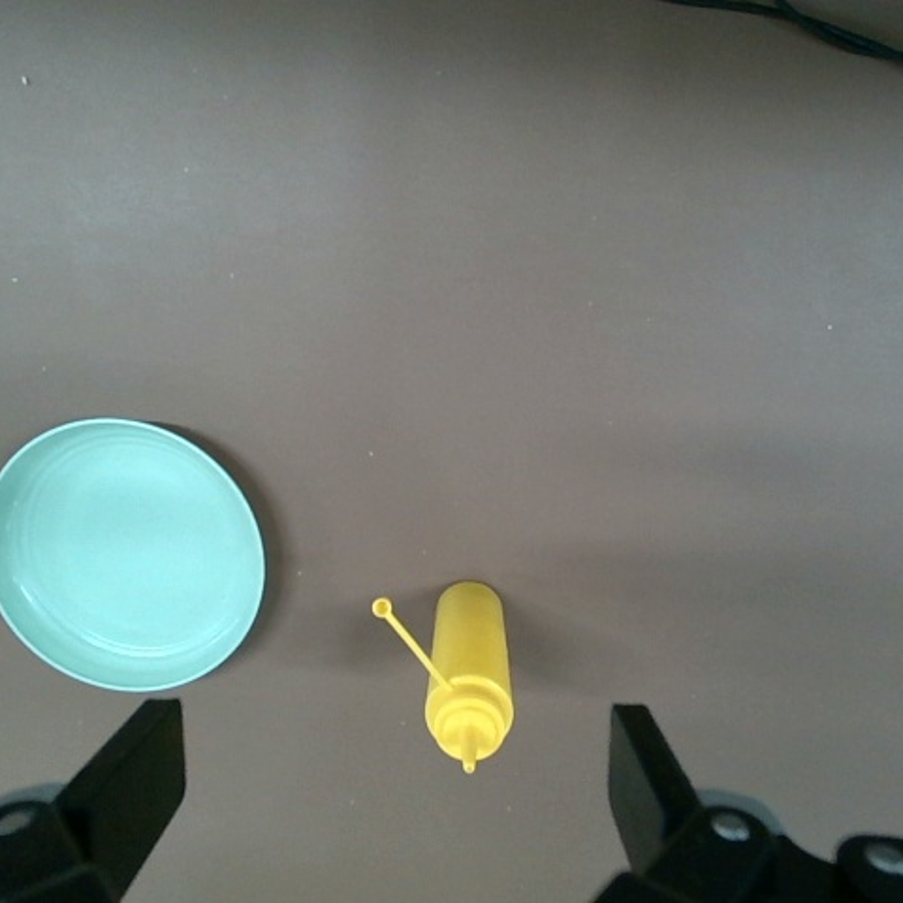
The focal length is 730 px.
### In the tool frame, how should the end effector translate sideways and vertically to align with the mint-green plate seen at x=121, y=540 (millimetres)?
left: 220 mm, down: 42 mm

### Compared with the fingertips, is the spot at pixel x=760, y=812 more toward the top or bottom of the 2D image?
bottom

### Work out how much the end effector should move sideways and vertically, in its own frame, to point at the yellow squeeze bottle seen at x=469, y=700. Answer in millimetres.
right: 23 mm, down: 95 mm

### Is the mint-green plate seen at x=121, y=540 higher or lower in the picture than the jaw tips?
higher

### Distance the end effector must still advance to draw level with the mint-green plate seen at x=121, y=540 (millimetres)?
approx. 351 mm

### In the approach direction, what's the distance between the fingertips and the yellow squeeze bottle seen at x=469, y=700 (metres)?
approx. 0.209 m

